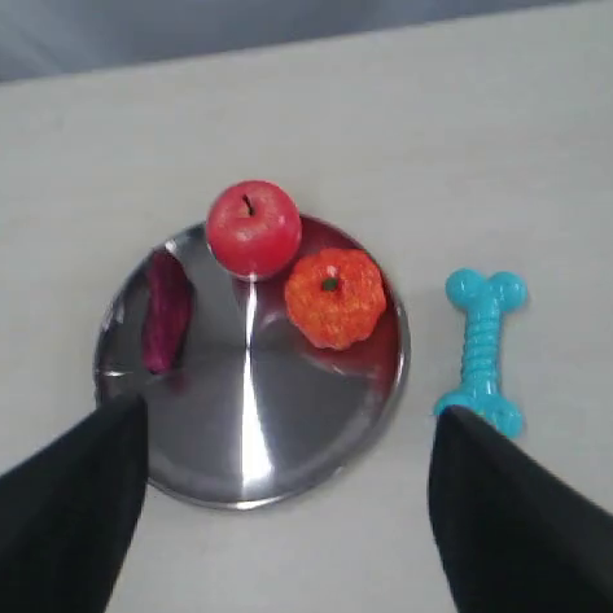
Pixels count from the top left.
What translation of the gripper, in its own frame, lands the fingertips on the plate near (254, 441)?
Left by 0.6 inches, down by 8.5 inches, forward by 12.7 inches.

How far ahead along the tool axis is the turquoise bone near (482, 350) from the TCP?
13.0 inches.

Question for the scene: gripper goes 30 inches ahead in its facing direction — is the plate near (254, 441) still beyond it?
No.

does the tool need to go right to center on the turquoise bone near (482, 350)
Yes.

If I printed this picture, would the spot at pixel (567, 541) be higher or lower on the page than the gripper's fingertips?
Lower.

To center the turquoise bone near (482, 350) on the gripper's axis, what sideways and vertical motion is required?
Right by 6.1 inches, down by 5.5 inches.

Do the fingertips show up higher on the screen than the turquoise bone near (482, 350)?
No.

